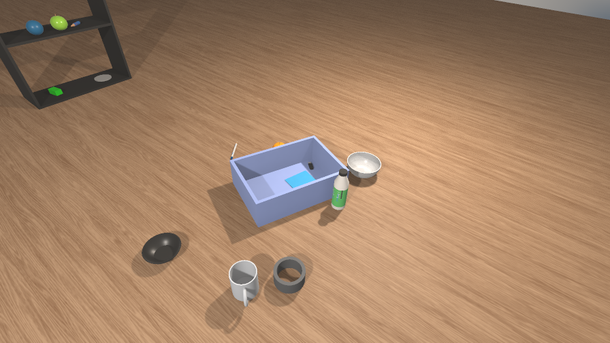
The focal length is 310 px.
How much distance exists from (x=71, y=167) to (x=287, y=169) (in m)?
0.91

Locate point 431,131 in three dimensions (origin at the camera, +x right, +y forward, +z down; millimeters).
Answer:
(659, 1642, -212)

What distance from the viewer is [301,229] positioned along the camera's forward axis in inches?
44.06

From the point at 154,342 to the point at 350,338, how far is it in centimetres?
51.8

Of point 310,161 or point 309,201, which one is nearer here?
point 309,201

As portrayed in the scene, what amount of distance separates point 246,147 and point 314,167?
345 millimetres

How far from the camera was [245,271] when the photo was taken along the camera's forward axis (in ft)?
3.11

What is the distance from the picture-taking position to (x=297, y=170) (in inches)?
53.46

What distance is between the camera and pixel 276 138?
1538mm

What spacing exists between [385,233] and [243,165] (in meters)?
0.60

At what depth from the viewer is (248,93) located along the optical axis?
6.160 feet

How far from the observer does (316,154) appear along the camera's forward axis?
1369 mm

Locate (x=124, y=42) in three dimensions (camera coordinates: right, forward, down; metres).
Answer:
(-1.398, 2.431, -0.998)

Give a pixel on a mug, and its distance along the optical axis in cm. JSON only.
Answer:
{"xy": [242, 276], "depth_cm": 96.3}

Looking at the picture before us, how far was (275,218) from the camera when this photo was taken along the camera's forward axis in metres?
1.14

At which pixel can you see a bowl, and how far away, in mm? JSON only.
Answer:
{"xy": [161, 248], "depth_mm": 1033}

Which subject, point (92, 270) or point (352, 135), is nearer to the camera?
point (92, 270)

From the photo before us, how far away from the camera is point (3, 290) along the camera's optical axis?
2.989 ft
